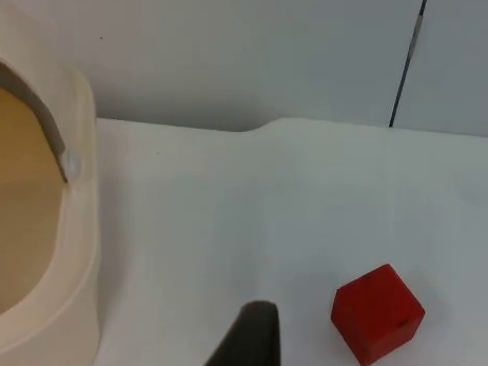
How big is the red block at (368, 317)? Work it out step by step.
Physical span ≈ 6.8 cm
Edge pixels: (341, 335), (410, 291)
Apparent span = √((410 − 341)² + (335 − 291)²) = 82 px
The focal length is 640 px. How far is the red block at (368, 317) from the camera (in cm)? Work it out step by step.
Depth = focal length × physical span ÷ apparent span = 640 × 6.8 ÷ 82 = 53.1 cm
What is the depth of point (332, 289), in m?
0.556
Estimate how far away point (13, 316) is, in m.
0.367
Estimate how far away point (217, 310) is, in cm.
53.5
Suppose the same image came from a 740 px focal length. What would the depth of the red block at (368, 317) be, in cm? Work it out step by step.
Depth = focal length × physical span ÷ apparent span = 740 × 6.8 ÷ 82 = 61.4 cm
